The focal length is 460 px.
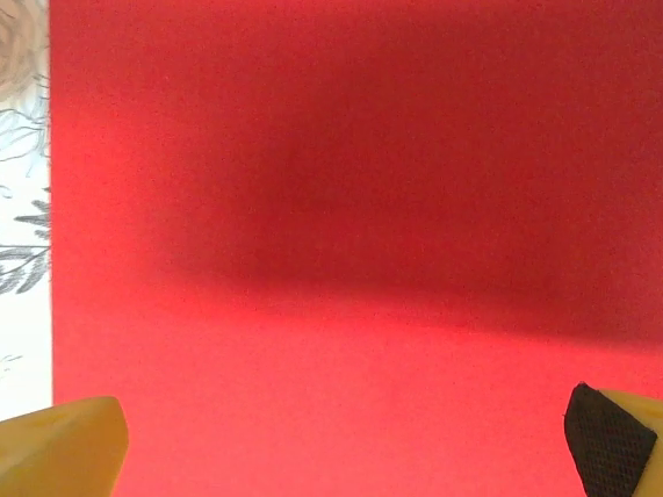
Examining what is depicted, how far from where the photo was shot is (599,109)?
12.2 cm

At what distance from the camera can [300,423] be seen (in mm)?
140

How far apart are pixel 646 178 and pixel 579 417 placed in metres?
0.074

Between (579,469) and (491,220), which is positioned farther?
(491,220)

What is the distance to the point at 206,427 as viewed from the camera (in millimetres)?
144

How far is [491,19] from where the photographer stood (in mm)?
122

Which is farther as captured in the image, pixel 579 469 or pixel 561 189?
pixel 561 189

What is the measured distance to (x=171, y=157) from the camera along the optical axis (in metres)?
0.136

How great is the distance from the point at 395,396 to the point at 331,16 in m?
0.112

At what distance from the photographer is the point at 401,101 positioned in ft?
0.418

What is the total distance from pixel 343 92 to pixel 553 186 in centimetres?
6.5

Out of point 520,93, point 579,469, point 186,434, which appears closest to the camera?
point 579,469

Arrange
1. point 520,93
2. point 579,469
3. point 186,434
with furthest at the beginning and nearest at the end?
1. point 186,434
2. point 520,93
3. point 579,469

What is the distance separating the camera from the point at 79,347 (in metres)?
0.145

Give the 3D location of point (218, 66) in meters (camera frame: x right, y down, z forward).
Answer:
(-0.033, -0.053, 0.132)

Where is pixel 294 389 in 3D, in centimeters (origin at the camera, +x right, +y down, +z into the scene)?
(-1.1, 4.3, 13.9)

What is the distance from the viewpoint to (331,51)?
0.128 metres

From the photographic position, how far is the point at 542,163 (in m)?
0.125

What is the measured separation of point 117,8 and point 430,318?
0.130 m

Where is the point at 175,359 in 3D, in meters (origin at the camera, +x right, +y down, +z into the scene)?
(-0.048, 0.034, 0.142)

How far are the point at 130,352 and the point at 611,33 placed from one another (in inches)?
6.64

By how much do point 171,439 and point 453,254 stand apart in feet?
0.345
